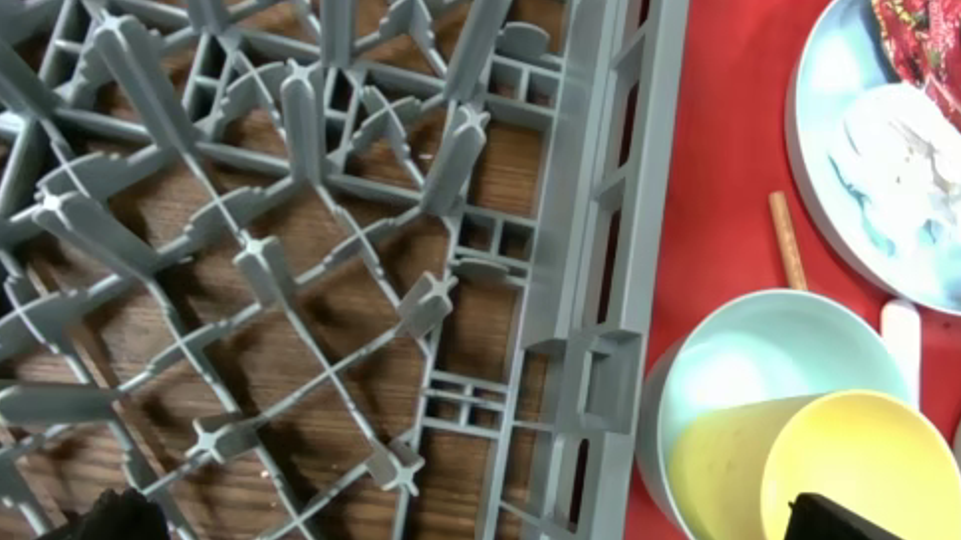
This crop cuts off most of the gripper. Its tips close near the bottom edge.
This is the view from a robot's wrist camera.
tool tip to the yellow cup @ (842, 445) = 7in
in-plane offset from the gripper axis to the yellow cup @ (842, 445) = right by 5in, down by 3in
